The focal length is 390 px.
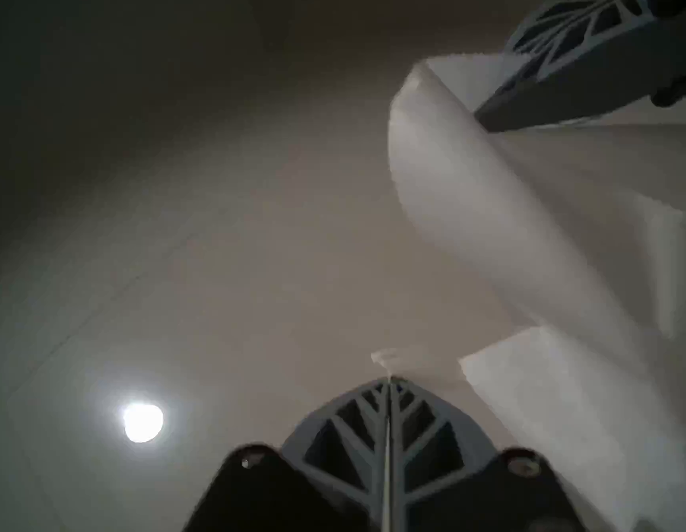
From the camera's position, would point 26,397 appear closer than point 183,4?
Yes

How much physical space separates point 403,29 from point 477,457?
48.07 inches

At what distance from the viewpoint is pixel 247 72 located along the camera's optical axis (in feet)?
3.595

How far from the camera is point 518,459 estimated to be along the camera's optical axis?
7.0cm

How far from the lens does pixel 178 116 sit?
0.883 m

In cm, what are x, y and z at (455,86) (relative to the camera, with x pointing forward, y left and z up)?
(12.1, -3.6, 5.9)

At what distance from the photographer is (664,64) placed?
0.328ft

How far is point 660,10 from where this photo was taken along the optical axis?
8.7 centimetres

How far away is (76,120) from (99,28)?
0.269m

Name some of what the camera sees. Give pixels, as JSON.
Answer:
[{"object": "sheet", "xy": [596, 268]}]

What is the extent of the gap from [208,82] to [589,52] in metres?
1.235

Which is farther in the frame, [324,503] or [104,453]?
[104,453]

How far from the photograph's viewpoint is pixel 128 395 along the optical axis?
0.263 metres

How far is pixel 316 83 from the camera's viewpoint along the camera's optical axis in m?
0.789

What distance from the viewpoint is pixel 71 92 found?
966 mm

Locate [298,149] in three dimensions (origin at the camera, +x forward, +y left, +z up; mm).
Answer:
(527, 62, 158)

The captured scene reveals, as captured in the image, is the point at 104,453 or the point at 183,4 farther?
the point at 183,4

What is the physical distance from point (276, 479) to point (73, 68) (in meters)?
1.277
